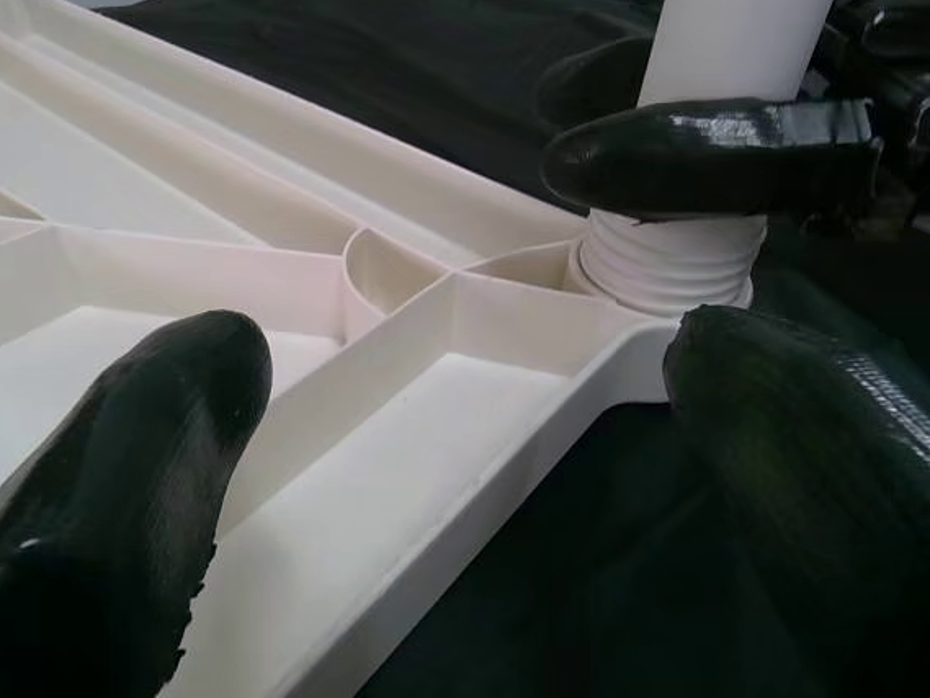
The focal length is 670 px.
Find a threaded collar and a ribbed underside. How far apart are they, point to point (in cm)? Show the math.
Threaded collar: pixel (659, 265), depth ~ 14.6 cm
Ribbed underside: pixel (80, 239), depth ~ 17.6 cm
Gap in the image plane ~ 14.3 cm
Depth gap = 17.6 - 14.6 = 3.0 cm
Straight-line distance = sqrt(gap in the image plane**2 + depth gap**2) = sqrt(14.3**2 + 3.0**2) = 14.6 cm
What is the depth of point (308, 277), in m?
0.175
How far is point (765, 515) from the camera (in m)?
0.077
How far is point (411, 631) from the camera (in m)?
0.127
